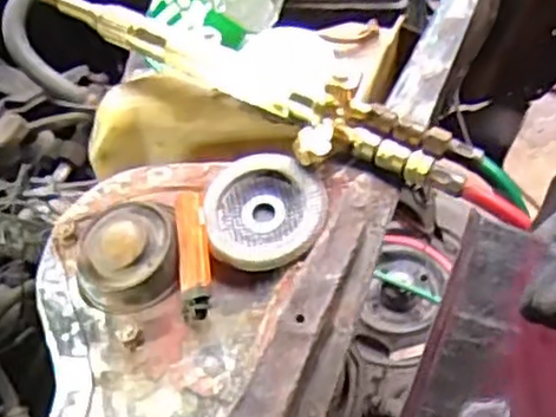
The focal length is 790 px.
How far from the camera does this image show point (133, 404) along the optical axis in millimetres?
493

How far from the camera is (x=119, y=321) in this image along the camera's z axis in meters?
0.515

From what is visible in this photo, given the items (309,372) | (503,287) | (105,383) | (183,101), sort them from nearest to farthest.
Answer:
(503,287), (309,372), (105,383), (183,101)

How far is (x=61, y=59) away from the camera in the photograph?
924mm

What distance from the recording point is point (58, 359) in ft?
1.716

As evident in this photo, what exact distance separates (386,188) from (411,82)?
0.339 ft

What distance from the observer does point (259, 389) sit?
436mm

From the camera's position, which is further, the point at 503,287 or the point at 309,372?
the point at 309,372

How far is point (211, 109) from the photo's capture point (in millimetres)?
591

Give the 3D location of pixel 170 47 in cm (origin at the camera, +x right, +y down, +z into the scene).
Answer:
(-7.6, -11.4, 58.1)

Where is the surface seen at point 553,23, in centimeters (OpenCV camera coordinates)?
(30.4, -20.6, 85.6)

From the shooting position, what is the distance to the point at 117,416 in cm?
49.5

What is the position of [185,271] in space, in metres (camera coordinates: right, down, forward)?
(-0.057, 0.040, 0.506)

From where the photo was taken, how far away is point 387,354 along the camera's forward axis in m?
1.462

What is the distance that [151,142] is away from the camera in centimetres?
60.9

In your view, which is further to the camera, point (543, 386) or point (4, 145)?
point (4, 145)

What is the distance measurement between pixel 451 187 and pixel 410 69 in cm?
12.5

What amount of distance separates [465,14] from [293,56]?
0.458 feet

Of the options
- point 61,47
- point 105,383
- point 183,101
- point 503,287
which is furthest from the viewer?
point 61,47

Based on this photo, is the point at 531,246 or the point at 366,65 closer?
the point at 531,246

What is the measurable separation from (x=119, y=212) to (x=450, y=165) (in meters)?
0.220

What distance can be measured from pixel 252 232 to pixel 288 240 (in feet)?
0.091

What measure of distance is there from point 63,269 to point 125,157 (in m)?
0.108
